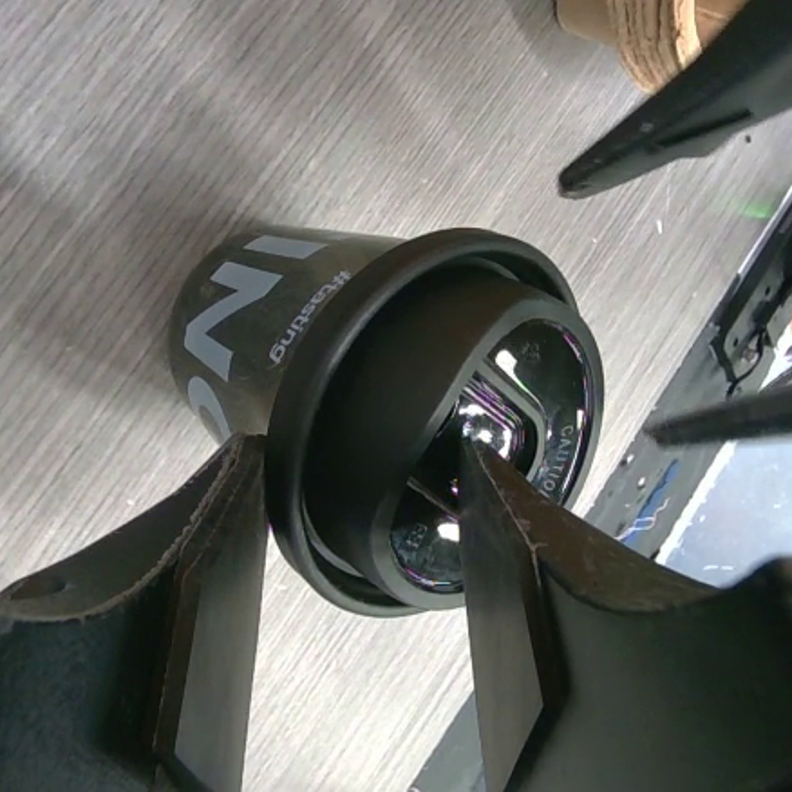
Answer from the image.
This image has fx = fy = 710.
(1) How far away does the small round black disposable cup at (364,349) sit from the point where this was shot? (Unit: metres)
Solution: 0.132m
